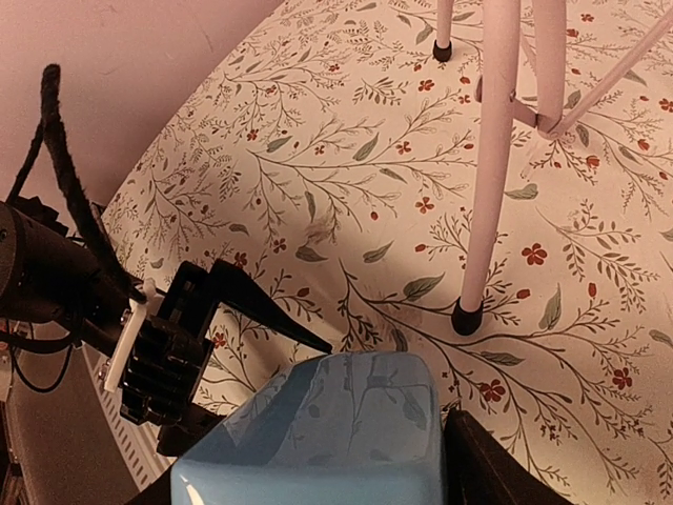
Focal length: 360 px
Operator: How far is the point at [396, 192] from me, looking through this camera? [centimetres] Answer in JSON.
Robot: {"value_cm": 28.9}
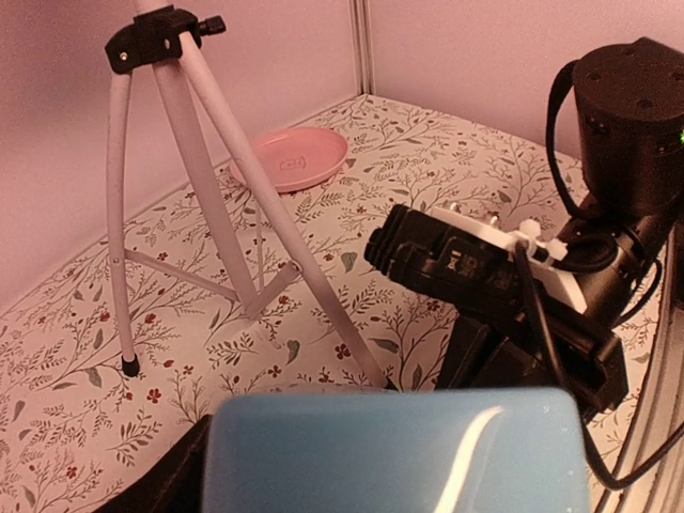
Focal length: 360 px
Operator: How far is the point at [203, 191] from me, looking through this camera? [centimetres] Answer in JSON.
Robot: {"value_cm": 24.7}
